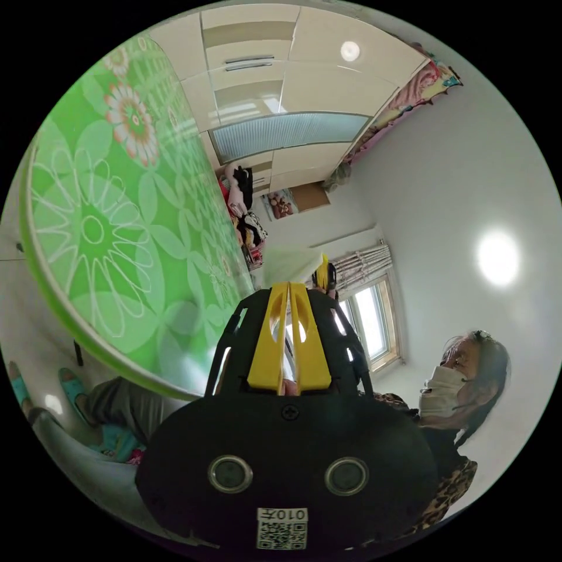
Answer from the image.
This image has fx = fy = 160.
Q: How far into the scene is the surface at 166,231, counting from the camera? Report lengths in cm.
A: 15.2
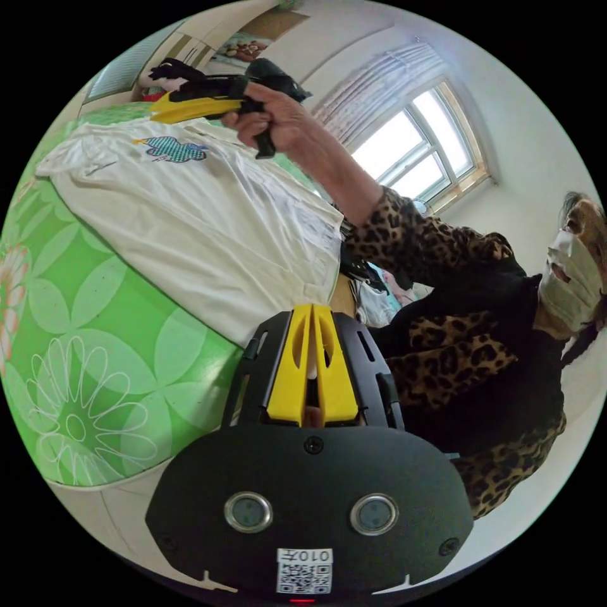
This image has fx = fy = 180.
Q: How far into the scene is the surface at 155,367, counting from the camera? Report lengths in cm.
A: 9.1
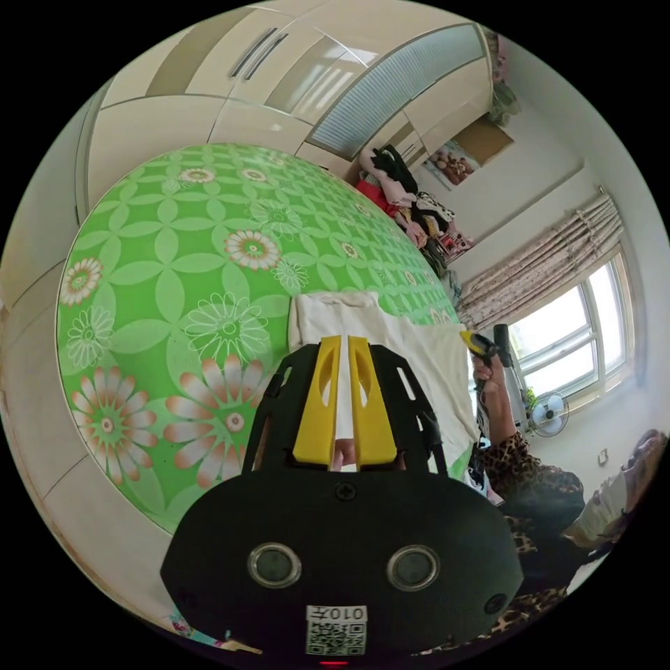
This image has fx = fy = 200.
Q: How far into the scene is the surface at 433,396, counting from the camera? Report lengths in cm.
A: 38.3
